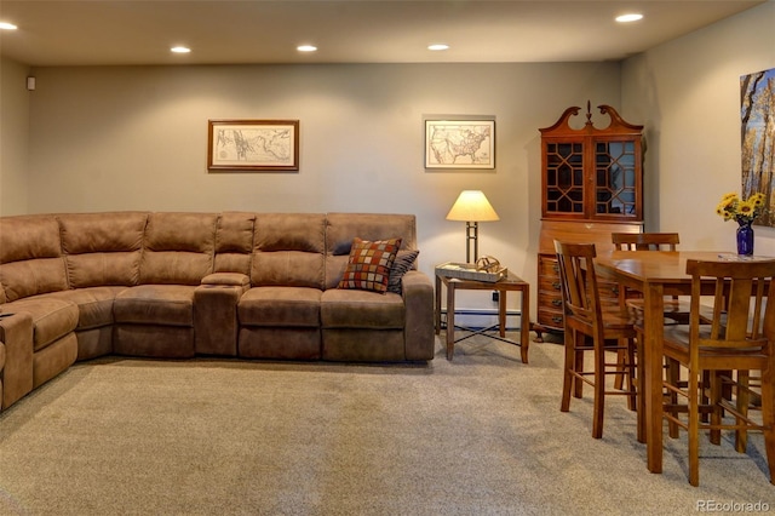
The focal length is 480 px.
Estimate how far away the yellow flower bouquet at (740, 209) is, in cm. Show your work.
Endpoints: (716, 208), (763, 208)
Real size ≈ 26.2 cm
Apparent size = 763 - 716 = 47 px
Depth = focal length × real size / apparent size = 480 × 26.2 / 47 = 267.6 cm
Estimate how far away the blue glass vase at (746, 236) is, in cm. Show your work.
Endpoints: (746, 221), (746, 256)
Real size ≈ 19.8 cm
Apparent size = 256 - 221 = 35 px
Depth = focal length × real size / apparent size = 480 × 19.8 / 35 = 271.5 cm
